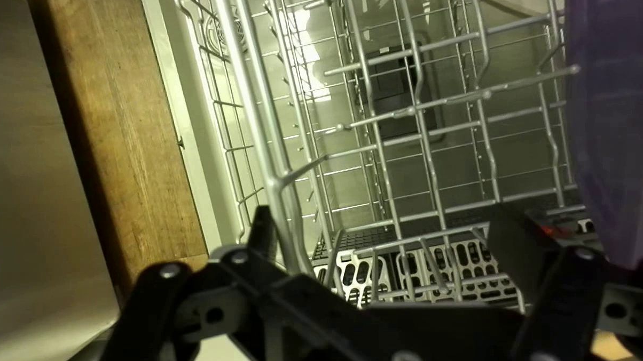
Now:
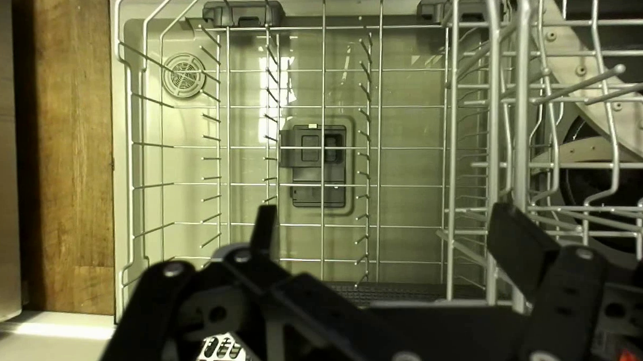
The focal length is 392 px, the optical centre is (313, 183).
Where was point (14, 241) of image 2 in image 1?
[96, 249]
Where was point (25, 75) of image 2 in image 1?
[61, 81]
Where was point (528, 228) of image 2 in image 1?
on the gripper
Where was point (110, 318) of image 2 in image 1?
hidden
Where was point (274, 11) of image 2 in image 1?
out of view
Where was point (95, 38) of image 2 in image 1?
[119, 23]
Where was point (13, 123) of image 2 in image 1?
[64, 131]
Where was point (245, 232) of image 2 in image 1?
[337, 182]
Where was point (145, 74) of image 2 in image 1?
[191, 37]
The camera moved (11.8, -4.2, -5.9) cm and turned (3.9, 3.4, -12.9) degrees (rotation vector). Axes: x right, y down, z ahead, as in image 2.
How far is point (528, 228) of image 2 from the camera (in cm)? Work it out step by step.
Same point in image 1: it moves with the camera, so can't triangulate
Depth ~ 13.6 cm
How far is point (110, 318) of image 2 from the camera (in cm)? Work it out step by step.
Same point in image 1: hidden, so can't triangulate
Depth ~ 90.1 cm
